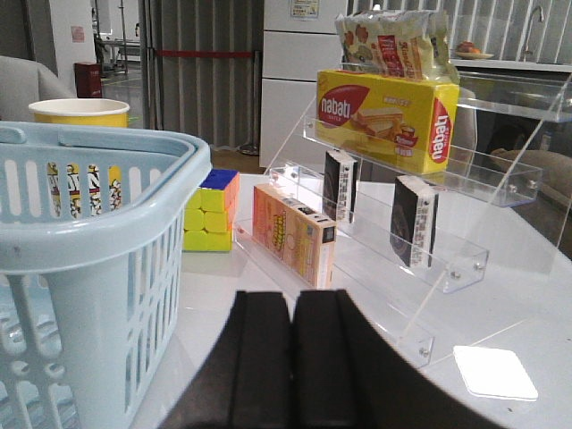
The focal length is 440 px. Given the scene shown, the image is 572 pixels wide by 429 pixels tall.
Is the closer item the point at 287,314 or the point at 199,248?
the point at 287,314

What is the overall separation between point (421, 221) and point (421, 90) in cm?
13.5

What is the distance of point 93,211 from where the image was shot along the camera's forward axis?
416 mm

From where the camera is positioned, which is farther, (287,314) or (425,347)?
(425,347)

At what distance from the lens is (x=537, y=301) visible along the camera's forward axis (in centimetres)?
51.7

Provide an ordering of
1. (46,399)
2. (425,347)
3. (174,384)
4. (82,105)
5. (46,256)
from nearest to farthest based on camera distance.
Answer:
1. (46,256)
2. (46,399)
3. (174,384)
4. (425,347)
5. (82,105)

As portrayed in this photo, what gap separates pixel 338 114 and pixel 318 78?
5.9cm

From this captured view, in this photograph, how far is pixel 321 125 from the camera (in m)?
0.587

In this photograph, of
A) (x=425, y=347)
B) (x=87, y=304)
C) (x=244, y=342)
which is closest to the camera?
(x=244, y=342)

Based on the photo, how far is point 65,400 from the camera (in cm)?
26.4

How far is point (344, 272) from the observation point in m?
0.554

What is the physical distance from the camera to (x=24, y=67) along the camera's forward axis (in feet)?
5.381

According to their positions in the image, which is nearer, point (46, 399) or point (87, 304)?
point (87, 304)

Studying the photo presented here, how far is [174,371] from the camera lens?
0.379 meters

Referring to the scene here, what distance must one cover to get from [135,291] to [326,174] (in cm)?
29.7

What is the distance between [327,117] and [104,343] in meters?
0.406

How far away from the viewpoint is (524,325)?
469 millimetres

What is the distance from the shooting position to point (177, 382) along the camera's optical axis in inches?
14.45

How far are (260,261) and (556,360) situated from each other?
33.1cm

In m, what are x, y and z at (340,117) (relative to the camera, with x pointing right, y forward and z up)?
(0.071, 0.551, 0.108)

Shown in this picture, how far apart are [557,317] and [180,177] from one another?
1.450 feet

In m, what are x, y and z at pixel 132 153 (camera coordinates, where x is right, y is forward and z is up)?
(-0.135, 0.397, 0.046)

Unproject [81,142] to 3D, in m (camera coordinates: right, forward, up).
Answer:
(-0.182, 0.400, 0.056)
